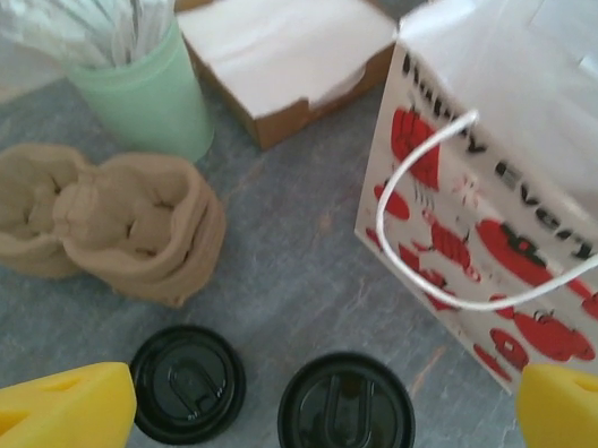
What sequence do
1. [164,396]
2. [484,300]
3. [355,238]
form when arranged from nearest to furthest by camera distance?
1. [484,300]
2. [164,396]
3. [355,238]

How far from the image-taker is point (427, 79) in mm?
219

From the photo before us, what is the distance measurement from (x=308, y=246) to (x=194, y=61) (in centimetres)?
26.6

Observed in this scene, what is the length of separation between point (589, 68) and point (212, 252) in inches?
12.05

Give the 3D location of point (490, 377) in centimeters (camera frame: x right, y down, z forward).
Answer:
(17.5, 13.9, 39.6)

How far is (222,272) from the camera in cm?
45.1

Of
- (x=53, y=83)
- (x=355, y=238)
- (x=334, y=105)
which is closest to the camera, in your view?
(x=355, y=238)

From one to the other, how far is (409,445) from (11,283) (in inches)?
16.07

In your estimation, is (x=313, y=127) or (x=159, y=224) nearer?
(x=159, y=224)

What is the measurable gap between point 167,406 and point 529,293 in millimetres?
290

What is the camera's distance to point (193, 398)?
1.180 feet

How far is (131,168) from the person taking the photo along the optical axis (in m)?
0.38

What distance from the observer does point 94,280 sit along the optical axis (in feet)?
1.49

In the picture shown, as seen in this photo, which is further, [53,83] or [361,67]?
[53,83]

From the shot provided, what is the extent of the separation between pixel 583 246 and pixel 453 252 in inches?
4.90

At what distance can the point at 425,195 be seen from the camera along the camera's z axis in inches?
11.57

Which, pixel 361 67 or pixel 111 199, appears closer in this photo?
pixel 111 199

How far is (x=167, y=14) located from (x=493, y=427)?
438 millimetres

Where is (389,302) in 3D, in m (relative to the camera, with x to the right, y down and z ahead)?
(0.088, 0.076, 0.429)

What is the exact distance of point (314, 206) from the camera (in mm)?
475

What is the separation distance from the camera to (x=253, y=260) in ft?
1.49

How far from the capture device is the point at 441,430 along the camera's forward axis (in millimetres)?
380

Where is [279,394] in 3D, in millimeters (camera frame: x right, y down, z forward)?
(-17, 153, 400)
